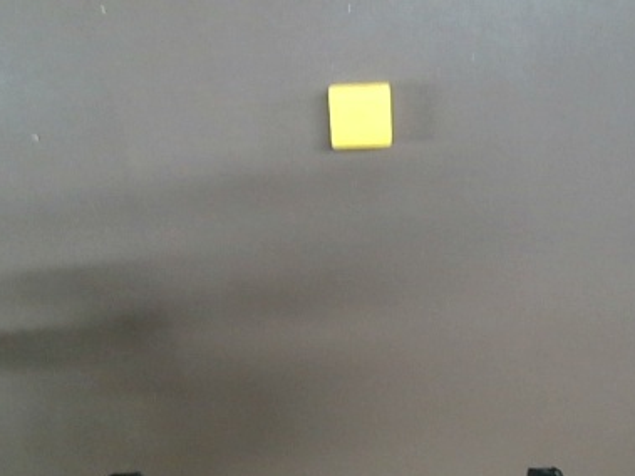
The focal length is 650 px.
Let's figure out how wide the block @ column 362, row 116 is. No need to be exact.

5 cm

